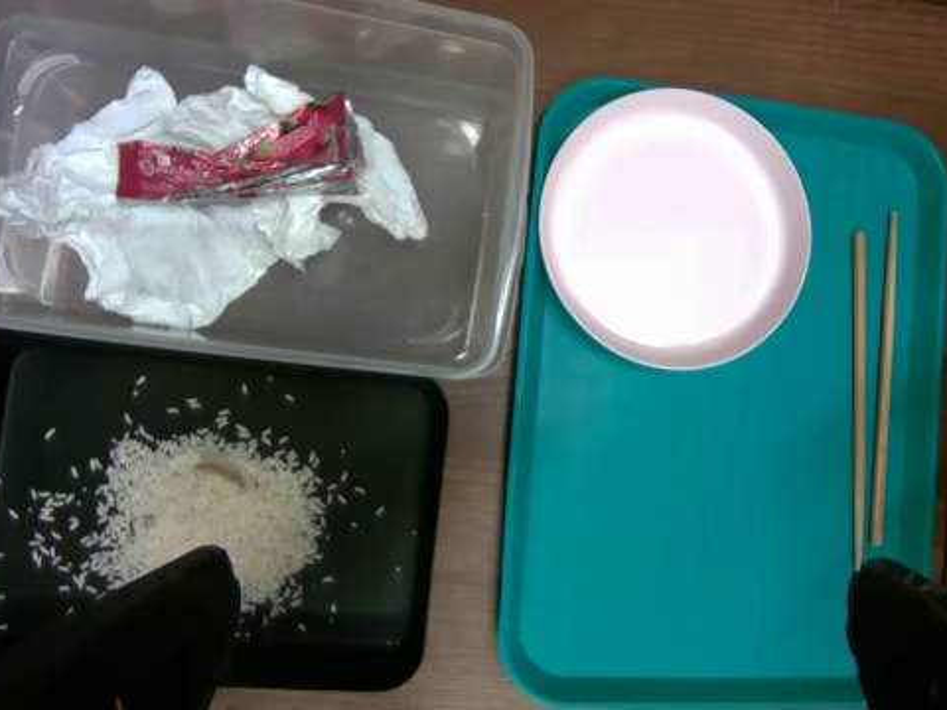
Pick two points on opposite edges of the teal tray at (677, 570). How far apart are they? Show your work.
True span ~ 30.5 cm
Opposite edges: (515, 392), (938, 417)
Apparent span = sqrt((938 - 515)**2 + (417 - 392)**2) = 424 px
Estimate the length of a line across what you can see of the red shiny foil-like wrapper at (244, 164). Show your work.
True span ~ 13.3 cm
Opposite edges: (116, 194), (357, 139)
Apparent span = sqrt((357 - 116)**2 + (194 - 139)**2) = 247 px
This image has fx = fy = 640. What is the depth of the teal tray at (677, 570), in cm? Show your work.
Distance from the camera = focal length * true span / apparent span = 640 * 30.5 / 424 = 46.0 cm
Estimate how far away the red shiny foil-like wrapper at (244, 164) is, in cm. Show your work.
Distance from the camera = focal length * true span / apparent span = 640 * 13.3 / 247 = 34.5 cm
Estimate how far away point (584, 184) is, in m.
0.43
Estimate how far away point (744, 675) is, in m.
0.44
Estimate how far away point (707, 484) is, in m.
0.44
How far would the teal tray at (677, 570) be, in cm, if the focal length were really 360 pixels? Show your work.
Distance from the camera = focal length * true span / apparent span = 360 * 30.5 / 424 = 25.9 cm
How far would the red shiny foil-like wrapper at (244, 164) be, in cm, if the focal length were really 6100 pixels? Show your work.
Distance from the camera = focal length * true span / apparent span = 6100 * 13.3 / 247 = 328.5 cm
